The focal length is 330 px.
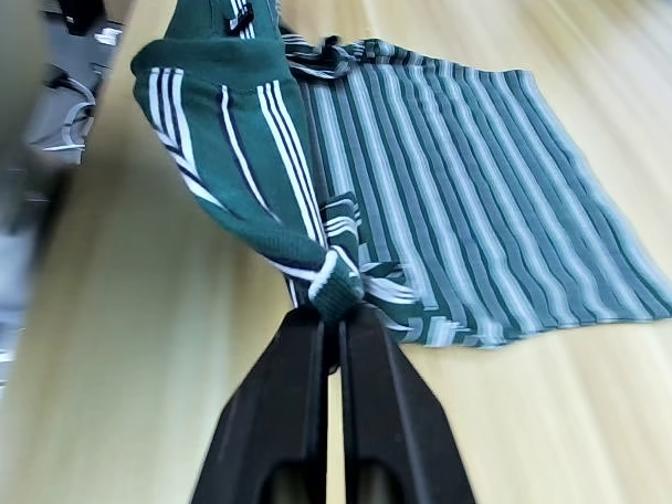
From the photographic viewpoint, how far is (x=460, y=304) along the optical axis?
0.731 feet

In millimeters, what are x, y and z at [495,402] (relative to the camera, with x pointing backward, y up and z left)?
(-193, -89, -95)

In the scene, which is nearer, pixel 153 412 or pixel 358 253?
pixel 153 412

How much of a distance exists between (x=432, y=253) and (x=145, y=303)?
18.9 centimetres

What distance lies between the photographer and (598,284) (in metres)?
0.26

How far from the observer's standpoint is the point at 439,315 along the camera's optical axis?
21.4cm

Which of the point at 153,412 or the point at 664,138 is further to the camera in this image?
the point at 664,138

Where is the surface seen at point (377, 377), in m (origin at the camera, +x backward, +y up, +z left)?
(-0.063, -0.024, -0.008)

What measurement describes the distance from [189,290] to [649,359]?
1.042 feet

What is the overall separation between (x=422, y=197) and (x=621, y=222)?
7.63 inches

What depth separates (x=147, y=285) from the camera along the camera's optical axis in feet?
0.65

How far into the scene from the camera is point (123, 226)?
0.704 ft

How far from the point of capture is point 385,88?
0.34 meters

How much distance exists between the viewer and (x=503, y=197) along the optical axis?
292mm

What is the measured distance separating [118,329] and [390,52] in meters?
0.35

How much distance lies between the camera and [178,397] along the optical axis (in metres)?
0.17

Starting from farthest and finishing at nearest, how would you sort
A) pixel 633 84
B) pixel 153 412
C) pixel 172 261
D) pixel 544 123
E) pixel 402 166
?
1. pixel 633 84
2. pixel 544 123
3. pixel 402 166
4. pixel 172 261
5. pixel 153 412

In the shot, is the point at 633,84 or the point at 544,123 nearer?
the point at 544,123

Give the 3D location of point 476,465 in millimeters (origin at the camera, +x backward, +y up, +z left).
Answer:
(-174, -115, -76)

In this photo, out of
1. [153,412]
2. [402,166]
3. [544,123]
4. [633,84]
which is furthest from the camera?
[633,84]

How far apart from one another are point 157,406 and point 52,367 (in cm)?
5.7

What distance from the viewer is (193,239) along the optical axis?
8.59 inches

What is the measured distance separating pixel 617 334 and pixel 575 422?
83mm
